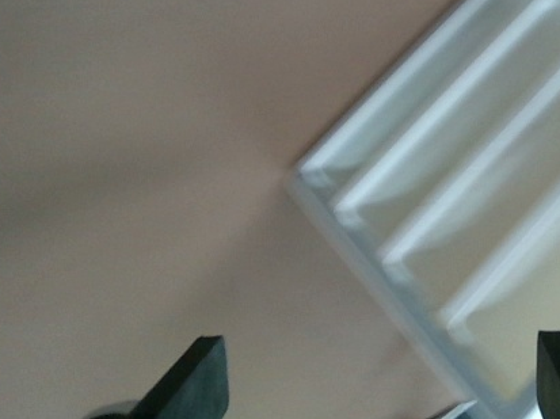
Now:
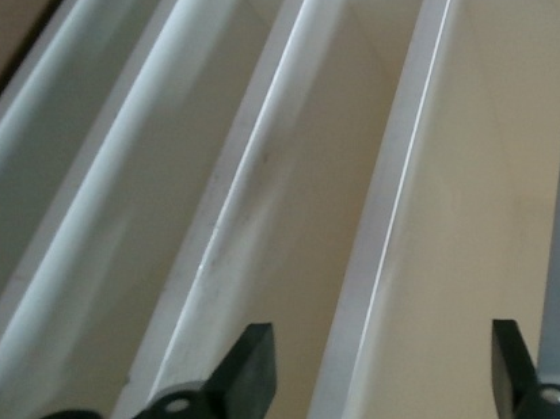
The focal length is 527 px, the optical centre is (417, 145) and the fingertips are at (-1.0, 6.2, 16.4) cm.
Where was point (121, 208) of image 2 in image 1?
[449, 125]
